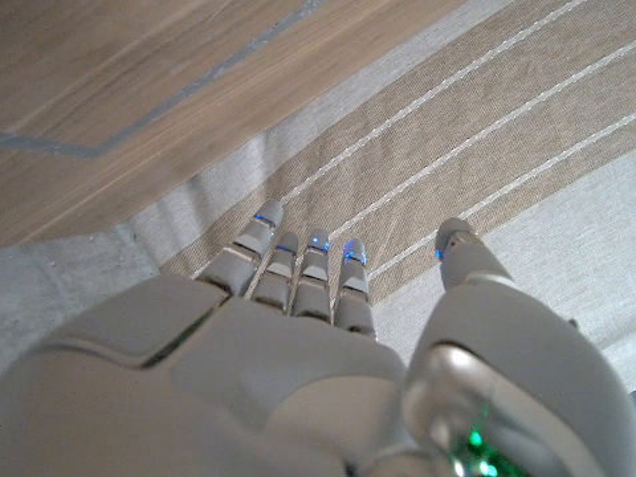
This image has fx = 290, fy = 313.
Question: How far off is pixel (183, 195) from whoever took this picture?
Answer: It's 61.1 cm away.

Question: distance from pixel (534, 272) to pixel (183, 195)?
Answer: roughly 71.5 cm

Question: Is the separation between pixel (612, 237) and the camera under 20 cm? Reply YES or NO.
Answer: NO

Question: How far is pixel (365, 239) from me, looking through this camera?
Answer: 58.1 cm.

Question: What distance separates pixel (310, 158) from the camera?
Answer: Roughly 57.3 cm.

